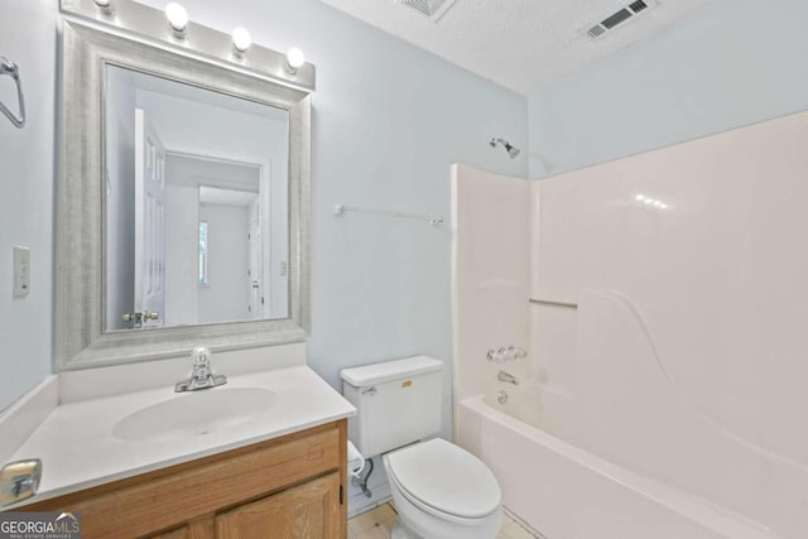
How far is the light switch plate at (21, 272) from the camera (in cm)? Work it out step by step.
Edges: (21, 246), (21, 298)
Physical span ~ 13.4 cm
Span in the image = 298 - 246 = 52 px
Focal length ~ 330 px
Distance = focal length * physical span / span in the image = 330 * 13.4 / 52 = 85.0 cm
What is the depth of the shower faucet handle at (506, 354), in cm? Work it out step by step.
Edges: (486, 357), (526, 350)
Physical span ~ 25.9 cm
Span in the image = sqrt((526 - 486)**2 + (357 - 350)**2) = 41 px
Distance = focal length * physical span / span in the image = 330 * 25.9 / 41 = 208.5 cm
